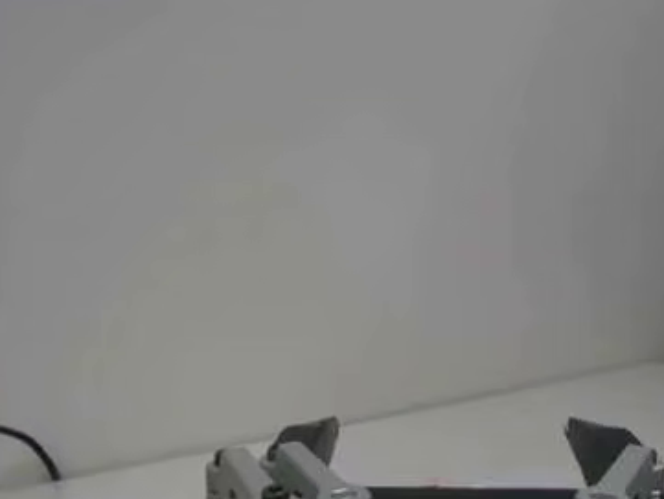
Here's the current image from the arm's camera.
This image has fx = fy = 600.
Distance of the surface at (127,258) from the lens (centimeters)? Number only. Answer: 58.6
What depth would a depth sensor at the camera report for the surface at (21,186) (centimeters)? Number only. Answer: 58.4
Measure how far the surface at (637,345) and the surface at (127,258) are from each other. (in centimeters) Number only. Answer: 50.8
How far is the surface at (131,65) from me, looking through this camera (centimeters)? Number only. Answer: 55.4
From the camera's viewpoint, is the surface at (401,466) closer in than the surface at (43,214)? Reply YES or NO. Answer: YES
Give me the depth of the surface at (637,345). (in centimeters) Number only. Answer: 58.2
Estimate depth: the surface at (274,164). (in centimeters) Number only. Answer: 56.2
